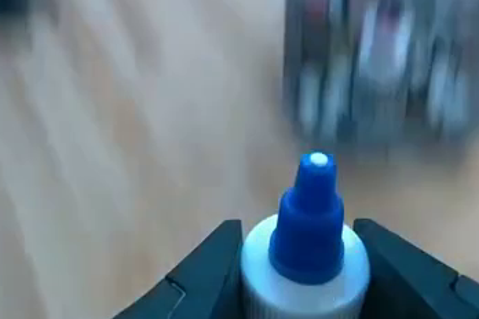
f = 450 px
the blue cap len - 0.025 m
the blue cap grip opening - 0.012 m
